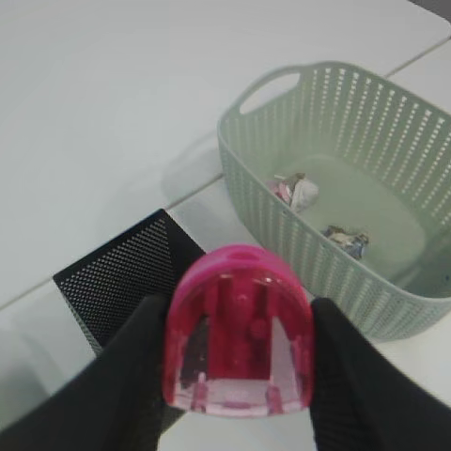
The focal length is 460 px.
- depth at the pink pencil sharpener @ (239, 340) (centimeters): 10.8
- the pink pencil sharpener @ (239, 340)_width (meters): 0.034
